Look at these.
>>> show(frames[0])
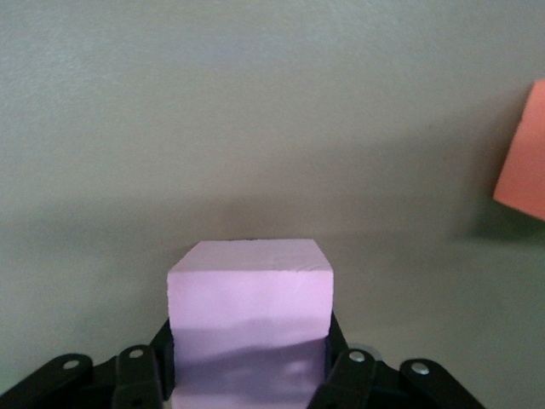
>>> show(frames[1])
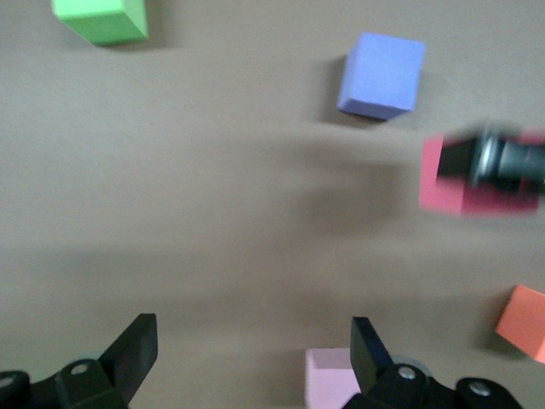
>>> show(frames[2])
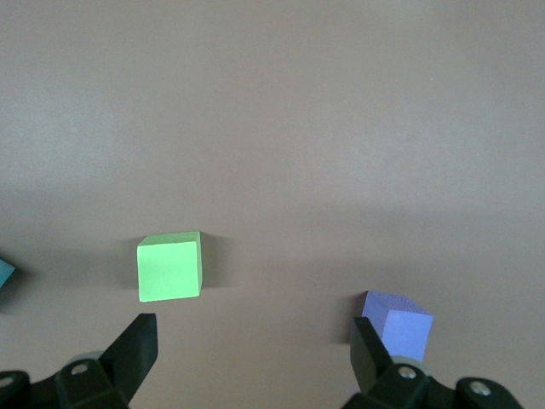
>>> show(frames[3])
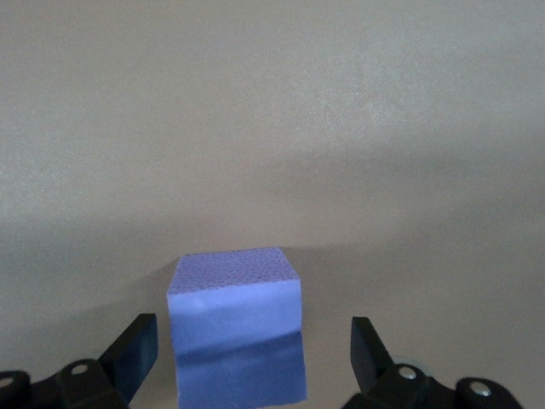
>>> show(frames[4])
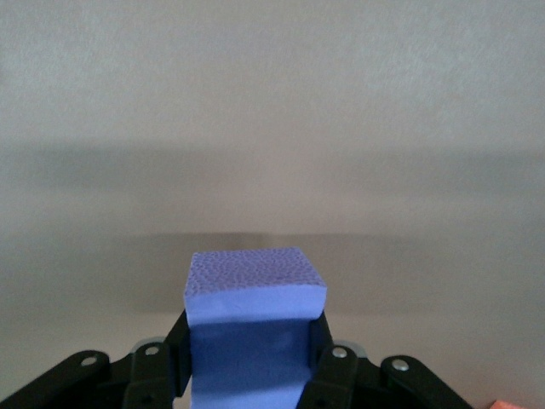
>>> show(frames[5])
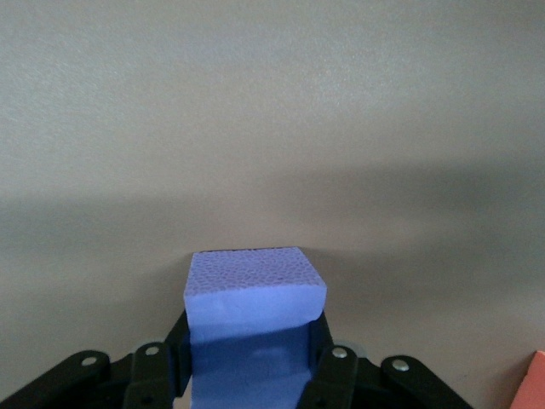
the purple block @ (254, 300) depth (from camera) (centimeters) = 12.7
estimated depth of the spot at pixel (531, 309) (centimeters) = 21.9
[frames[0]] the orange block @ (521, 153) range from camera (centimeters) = 16.1
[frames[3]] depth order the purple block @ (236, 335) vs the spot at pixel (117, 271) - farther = spot at pixel (117, 271)
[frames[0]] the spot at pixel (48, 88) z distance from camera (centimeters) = 15.1
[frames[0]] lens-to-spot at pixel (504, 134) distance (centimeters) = 16.6
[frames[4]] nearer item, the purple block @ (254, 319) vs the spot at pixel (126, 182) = purple block @ (254, 319)
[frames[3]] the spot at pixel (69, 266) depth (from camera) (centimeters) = 18.4
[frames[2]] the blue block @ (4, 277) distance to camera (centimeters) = 35.5
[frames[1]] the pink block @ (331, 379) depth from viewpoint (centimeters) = 33.4
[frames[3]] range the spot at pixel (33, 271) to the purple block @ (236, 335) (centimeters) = 12.5
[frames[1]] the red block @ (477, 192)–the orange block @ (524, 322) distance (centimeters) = 25.8
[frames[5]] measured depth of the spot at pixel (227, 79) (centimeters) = 16.5
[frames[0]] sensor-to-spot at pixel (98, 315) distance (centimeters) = 18.7
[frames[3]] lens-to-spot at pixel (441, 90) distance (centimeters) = 20.9
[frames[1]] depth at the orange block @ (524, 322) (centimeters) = 35.6
